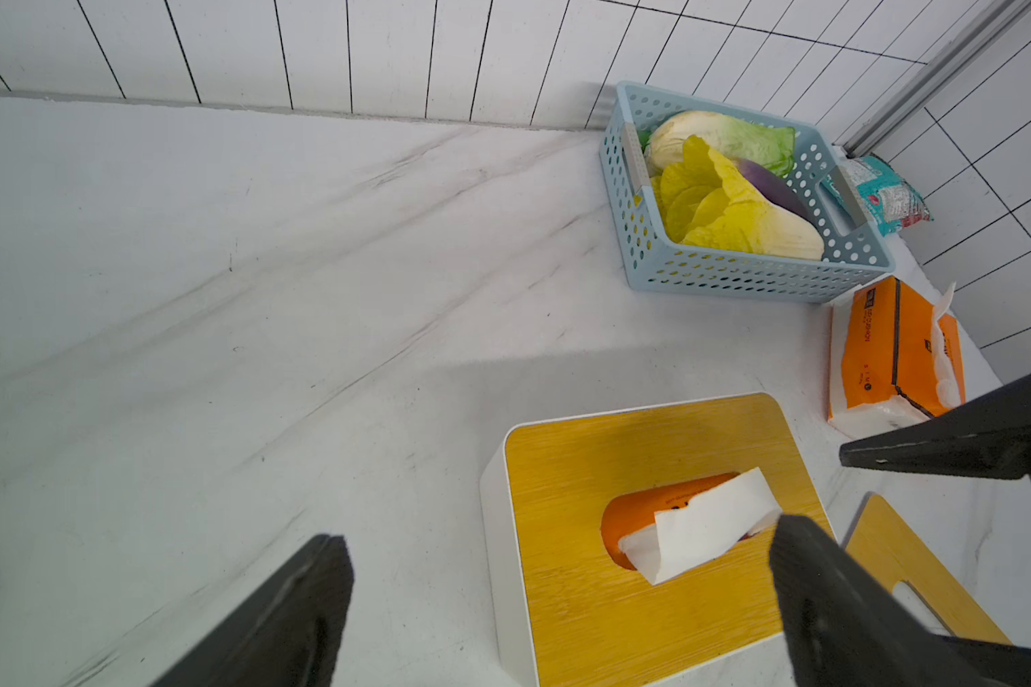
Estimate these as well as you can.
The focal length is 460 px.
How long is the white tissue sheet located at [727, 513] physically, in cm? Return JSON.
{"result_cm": 7.8}
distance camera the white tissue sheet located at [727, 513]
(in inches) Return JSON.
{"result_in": 8.6}
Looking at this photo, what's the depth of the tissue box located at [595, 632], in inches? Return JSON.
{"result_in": 9.0}
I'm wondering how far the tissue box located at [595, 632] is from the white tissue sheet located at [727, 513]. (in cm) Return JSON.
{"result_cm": 8.7}
